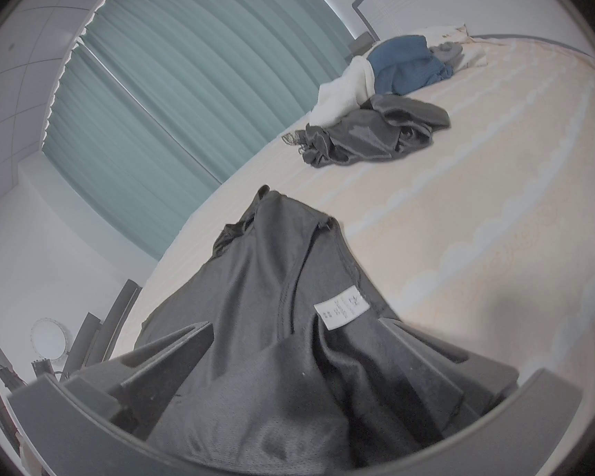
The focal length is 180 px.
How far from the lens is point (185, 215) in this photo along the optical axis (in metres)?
1.775

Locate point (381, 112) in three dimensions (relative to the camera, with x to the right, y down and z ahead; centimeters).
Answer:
(10.4, -15.1, 17.7)

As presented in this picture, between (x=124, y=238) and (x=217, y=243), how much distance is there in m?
2.651

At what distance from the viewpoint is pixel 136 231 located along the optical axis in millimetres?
1803

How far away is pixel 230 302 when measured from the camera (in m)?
0.192

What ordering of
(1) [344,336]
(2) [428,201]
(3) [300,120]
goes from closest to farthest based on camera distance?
1. (1) [344,336]
2. (2) [428,201]
3. (3) [300,120]

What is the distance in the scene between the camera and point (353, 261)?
0.439 feet

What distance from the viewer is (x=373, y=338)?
91 millimetres

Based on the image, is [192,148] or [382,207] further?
[192,148]

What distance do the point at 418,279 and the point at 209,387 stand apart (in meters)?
0.192

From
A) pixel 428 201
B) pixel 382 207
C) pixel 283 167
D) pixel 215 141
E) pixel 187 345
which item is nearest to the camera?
pixel 187 345

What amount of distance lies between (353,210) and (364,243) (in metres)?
0.046

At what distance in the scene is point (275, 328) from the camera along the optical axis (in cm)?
13.5

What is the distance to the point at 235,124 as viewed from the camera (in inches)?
50.61

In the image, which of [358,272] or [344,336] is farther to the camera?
[358,272]

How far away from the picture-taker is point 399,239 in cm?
12.4

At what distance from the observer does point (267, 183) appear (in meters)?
0.430

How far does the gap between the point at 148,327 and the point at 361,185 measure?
564 millimetres

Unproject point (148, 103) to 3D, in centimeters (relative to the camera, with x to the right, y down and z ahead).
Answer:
(-129.3, -117.9, 100.8)

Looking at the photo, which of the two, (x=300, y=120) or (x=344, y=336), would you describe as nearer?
(x=344, y=336)

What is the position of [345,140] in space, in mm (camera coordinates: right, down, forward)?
(67, -133, 224)

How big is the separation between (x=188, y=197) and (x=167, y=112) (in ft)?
2.833

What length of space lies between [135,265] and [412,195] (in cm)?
284.0
